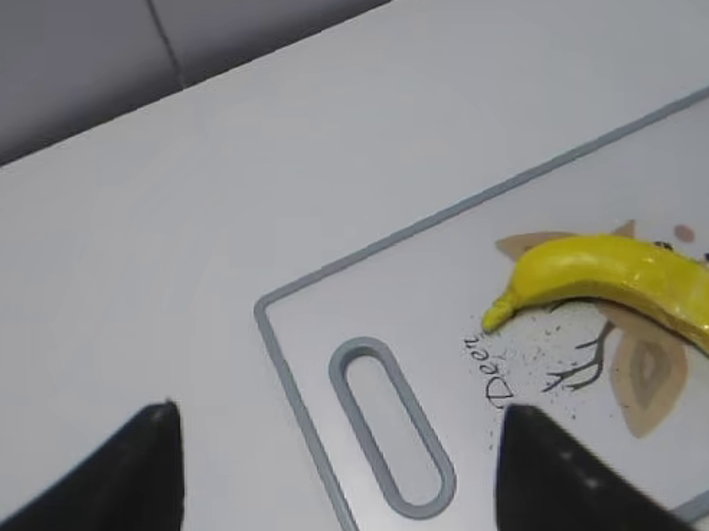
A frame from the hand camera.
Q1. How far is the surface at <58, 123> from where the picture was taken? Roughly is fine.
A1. The camera is 59 cm from the surface at <58, 123>.

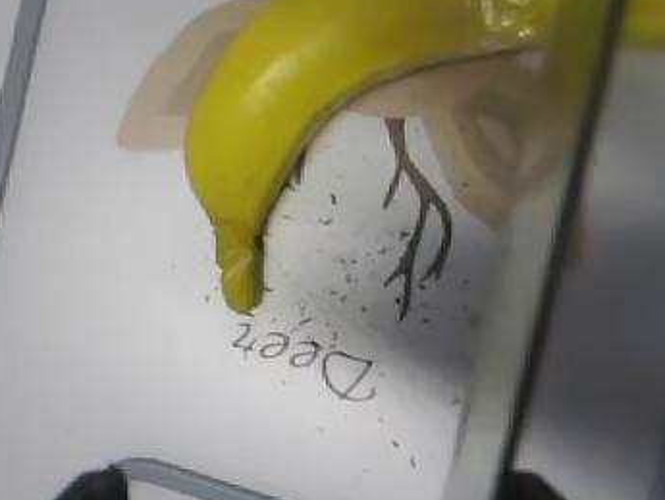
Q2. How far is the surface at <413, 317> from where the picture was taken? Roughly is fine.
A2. The camera is 28 cm from the surface at <413, 317>.

